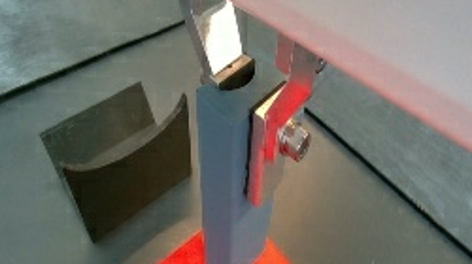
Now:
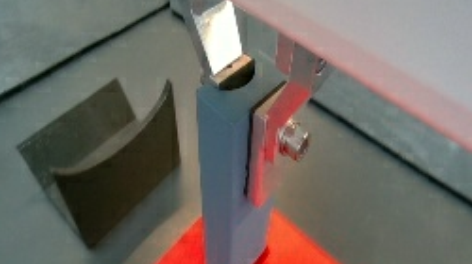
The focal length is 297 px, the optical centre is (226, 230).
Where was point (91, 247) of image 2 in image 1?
[95, 242]
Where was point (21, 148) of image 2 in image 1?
[43, 136]
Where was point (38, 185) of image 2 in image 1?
[56, 172]
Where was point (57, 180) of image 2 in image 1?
[67, 174]
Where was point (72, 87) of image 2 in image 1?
[100, 83]
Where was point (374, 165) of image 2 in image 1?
[387, 209]
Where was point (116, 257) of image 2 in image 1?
[117, 255]
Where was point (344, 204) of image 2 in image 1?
[349, 245]
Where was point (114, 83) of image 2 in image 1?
[137, 86]
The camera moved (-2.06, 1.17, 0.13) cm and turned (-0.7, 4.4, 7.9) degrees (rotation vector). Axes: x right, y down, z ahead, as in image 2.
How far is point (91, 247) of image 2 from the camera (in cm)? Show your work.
In image 1: (95, 242)
Lens distortion: small
Corrected for the turn = (95, 242) rotated by (0.7, -4.4, -7.9) degrees = (70, 259)
Shift in x = 70 - 91 = -21 px
Pixels from centre = 70 - 226 = -156 px
Depth = (focal length * move right - pixels from centre * move ahead) / shift = (297 * (-2.06) - (-156) * 0.13) / (-21) = (-611.82 - (-20.28)) / (-21) = -591.54 / (-21) = 28.2 cm
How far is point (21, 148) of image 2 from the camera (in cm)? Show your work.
In image 1: (43, 136)
Lens distortion: small, but non-square pixels can throw off triangulation
Depth by eye ~ 28.4 cm
